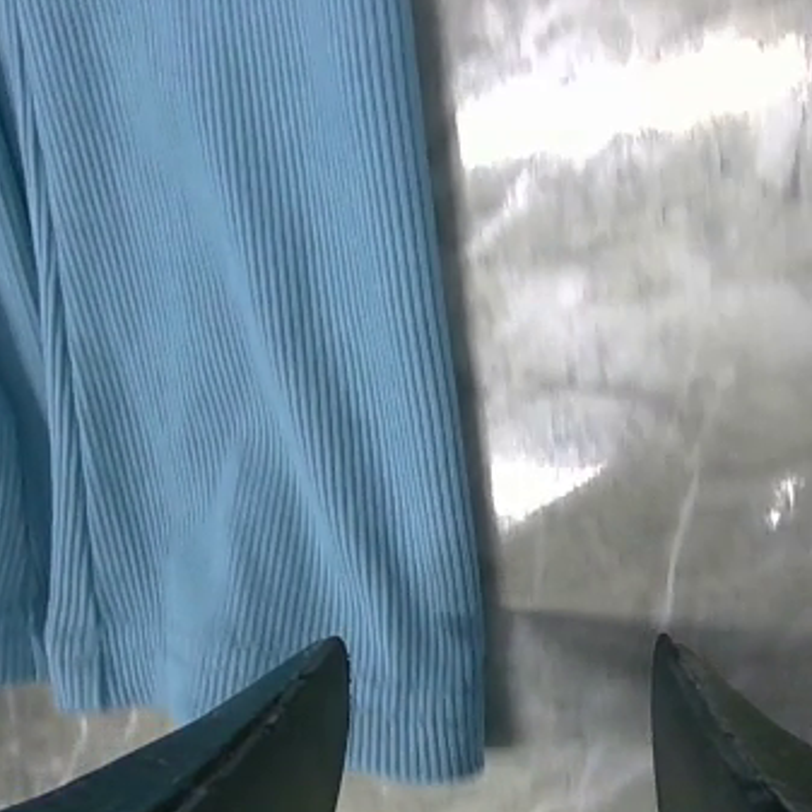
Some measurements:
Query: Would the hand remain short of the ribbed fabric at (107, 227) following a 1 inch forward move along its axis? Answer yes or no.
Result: Yes.
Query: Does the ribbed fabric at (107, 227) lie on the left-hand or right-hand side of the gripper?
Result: Left for the ribbed fabric at (107, 227).
